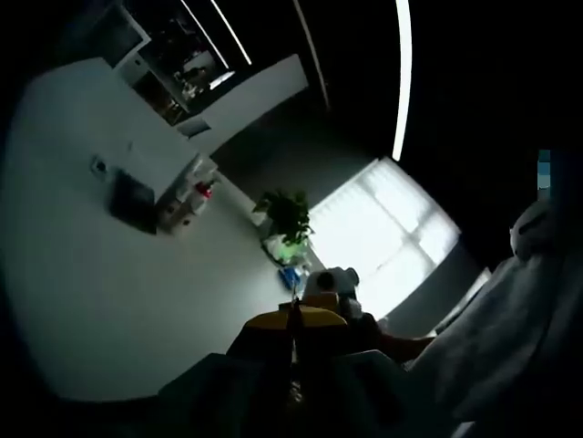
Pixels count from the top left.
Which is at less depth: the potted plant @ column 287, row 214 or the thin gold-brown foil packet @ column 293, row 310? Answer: the thin gold-brown foil packet
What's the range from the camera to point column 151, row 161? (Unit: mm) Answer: ~465mm
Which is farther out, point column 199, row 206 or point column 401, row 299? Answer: point column 401, row 299
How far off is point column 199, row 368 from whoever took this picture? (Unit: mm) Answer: ~48mm
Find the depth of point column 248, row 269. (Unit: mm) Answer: ~649mm
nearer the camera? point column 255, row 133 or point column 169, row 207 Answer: point column 169, row 207
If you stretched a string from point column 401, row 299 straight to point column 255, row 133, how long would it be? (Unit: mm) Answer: ~3690mm
